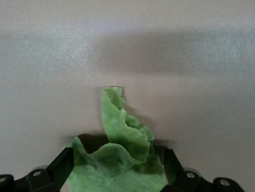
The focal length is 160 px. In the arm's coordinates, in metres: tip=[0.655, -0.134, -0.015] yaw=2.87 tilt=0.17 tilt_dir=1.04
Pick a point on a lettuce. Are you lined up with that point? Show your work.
Lettuce: at (119, 148)
Going straight down, the gripper lands at: (118, 156)
Offset right in the image ~ 0.005 m
Offset up in the image ~ 0.033 m
Image right, in the arm's axes = (cos(yaw), sin(yaw)) = (cos(2.87), sin(2.87)) = (-0.963, 0.268)
Image up, in the arm's axes = (-sin(yaw), cos(yaw)) = (-0.268, -0.963)
Move = offset right * image right + offset up * image up = 0.005 * (-0.963, 0.268) + 0.033 * (-0.268, -0.963) = (-0.014, -0.030) m
Goal = tip + move = (0.655, -0.134) + (-0.014, -0.030) = (0.641, -0.164) m
Length of the move = sqrt((-0.014)**2 + (-0.030)**2) = 0.033 m
Lined up (within 0.02 m)? 0.033 >= 0.02, so no
